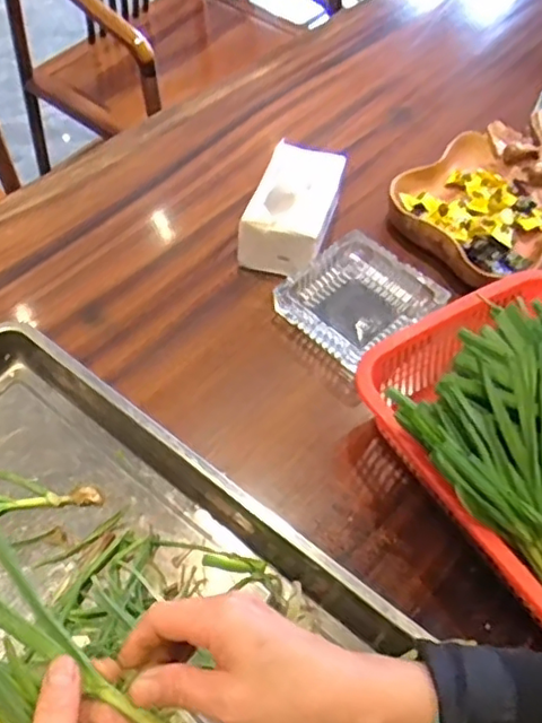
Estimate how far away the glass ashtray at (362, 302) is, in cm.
77.7
